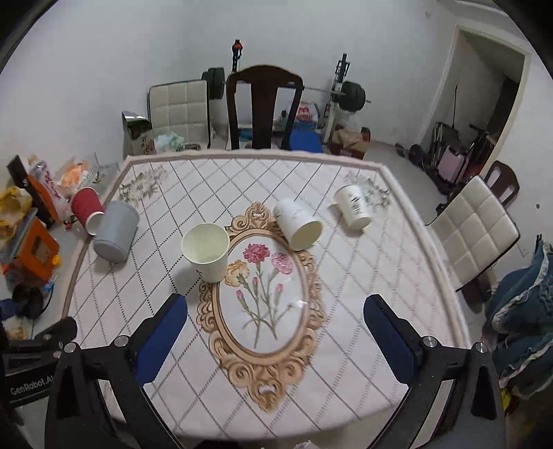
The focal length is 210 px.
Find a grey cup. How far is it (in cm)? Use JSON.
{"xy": [116, 230], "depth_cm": 30.4}
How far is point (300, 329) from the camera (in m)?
0.307
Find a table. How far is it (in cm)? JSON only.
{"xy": [345, 397], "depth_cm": 23.9}
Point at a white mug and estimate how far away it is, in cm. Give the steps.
Location: (353, 206)
Endpoints: (344, 185), (362, 230)
Apparent span = √((362 - 344)² + (230 - 185)²) = 48 px
True span ≈ 10.4 cm
Distance from the camera = focal length · true span / apparent span = 210 · 10.4 / 48 = 45.5 cm
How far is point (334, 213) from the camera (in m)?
0.471
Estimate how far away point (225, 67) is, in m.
1.548
